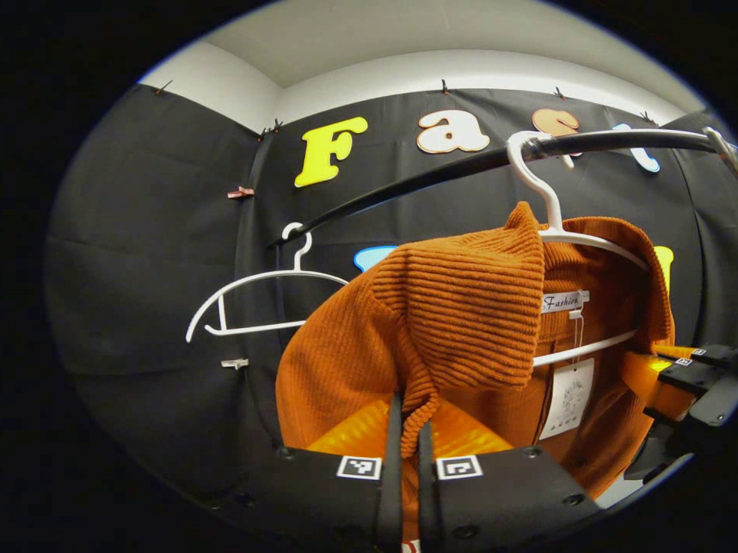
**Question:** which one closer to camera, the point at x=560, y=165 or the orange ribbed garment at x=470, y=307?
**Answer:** The orange ribbed garment at x=470, y=307

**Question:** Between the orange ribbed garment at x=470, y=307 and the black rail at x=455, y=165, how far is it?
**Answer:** 5.8in

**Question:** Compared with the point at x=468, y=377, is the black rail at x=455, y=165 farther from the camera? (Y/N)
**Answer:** Y

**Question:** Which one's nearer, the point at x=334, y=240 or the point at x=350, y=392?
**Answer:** The point at x=350, y=392

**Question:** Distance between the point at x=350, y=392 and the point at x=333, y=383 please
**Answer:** 0.4in

